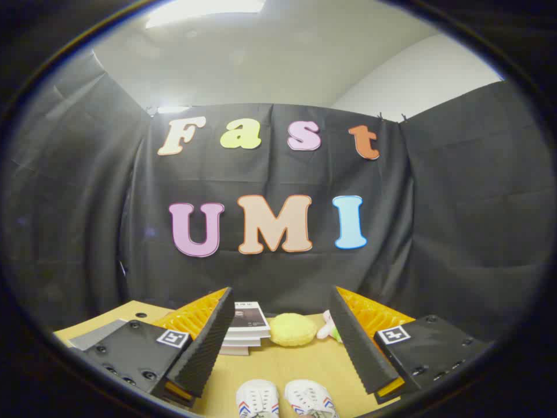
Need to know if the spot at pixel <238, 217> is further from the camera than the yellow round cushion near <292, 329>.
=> Yes.
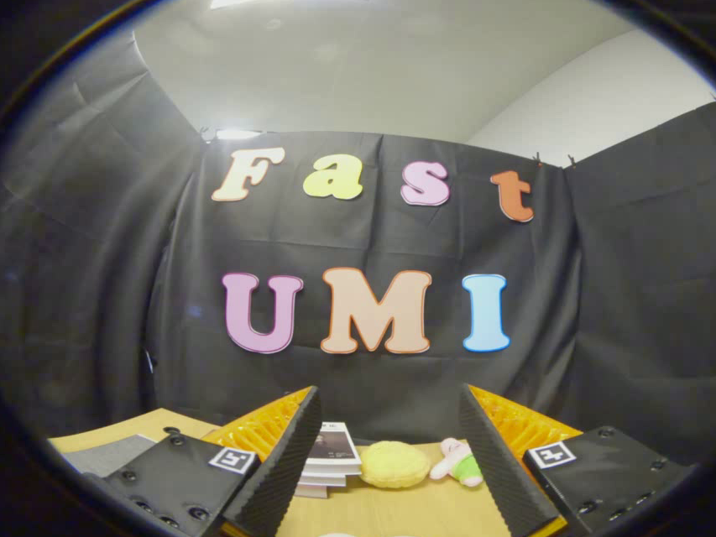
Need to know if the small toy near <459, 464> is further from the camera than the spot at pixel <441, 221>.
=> No.
